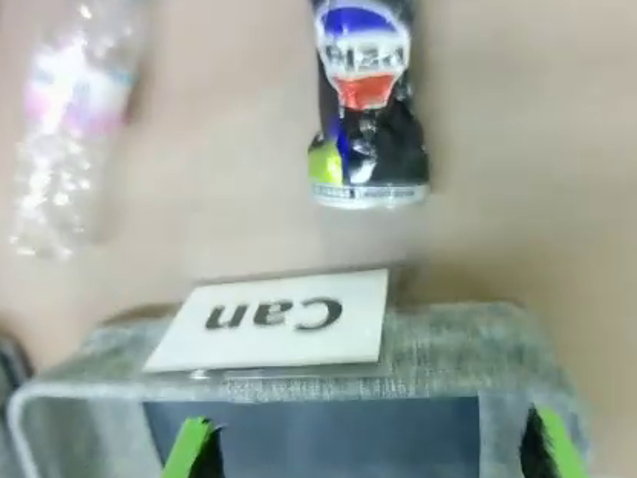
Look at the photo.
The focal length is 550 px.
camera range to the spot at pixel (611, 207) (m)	0.262
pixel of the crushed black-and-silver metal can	(365, 62)
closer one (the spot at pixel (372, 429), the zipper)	no zipper visible
